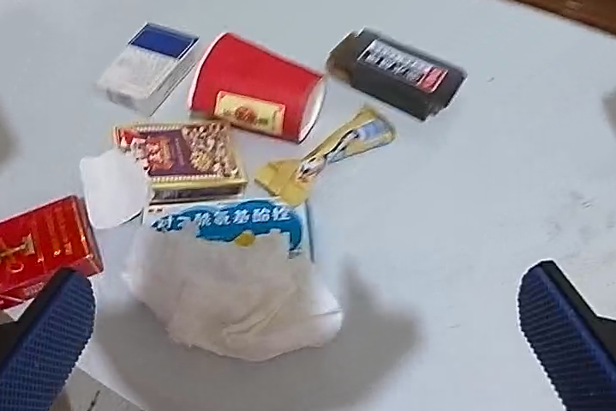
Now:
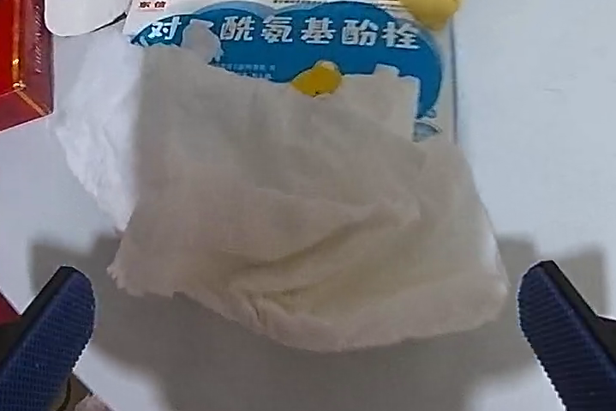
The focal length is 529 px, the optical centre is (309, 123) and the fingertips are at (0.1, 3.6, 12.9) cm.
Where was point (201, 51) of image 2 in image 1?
[191, 232]
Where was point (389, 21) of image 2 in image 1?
[274, 207]
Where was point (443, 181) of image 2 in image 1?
[304, 272]
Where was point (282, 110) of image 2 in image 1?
[231, 254]
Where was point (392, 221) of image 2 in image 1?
[284, 290]
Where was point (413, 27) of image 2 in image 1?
[286, 208]
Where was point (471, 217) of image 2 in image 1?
[320, 288]
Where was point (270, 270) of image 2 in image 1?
[238, 317]
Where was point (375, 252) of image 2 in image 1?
[280, 309]
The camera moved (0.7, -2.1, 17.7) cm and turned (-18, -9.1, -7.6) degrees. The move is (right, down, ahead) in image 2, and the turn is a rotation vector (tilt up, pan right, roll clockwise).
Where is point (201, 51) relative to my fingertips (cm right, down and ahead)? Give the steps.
Match in image 1: (191, 232)
Lens distortion: too large to triangulate
Depth by eye ≈ 16.1 cm
Right of the camera ≈ -3.4 cm
Down from the camera ≈ -2.3 cm
Offset = (right, down, depth) − fingertips = (-3.4, -2.3, 16.1) − (0.1, 3.6, 12.9) = (-3.5, -5.9, 3.2) cm
Between the fingers? no
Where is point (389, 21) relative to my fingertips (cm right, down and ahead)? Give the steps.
Match in image 1: (274, 207)
Lens distortion: too large to triangulate
Depth by eye ≈ 16.1 cm
Right of the camera = (x − centre x) × depth ÷ focal length = (389 − 309) × 16.1 ÷ 529 = 2.4 cm
Down from the camera = (y − centre y) × depth ÷ focal length = (21 − 123) × 16.1 ÷ 529 = -3.1 cm
Offset = (right, down, depth) − fingertips = (2.4, -3.1, 16.1) − (0.1, 3.6, 12.9) = (2.3, -6.7, 3.2) cm
Between the fingers? no
